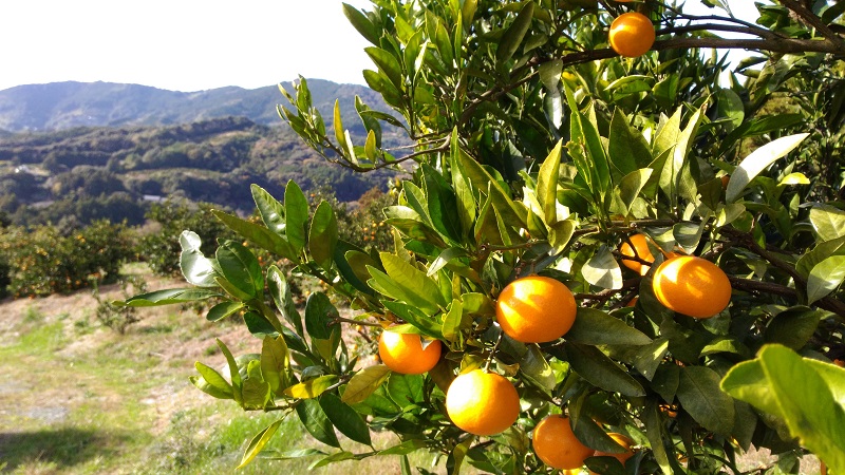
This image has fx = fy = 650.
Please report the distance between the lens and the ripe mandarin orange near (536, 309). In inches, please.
Approx. 18.1 inches.

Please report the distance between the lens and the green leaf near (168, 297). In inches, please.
Approx. 23.0 inches.

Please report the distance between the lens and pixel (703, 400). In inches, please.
Approx. 20.0 inches.

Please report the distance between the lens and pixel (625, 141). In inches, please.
Approx. 20.6 inches.

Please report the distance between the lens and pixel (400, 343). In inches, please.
Approx. 21.2 inches.

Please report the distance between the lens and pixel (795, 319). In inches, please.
Approx. 20.7 inches.

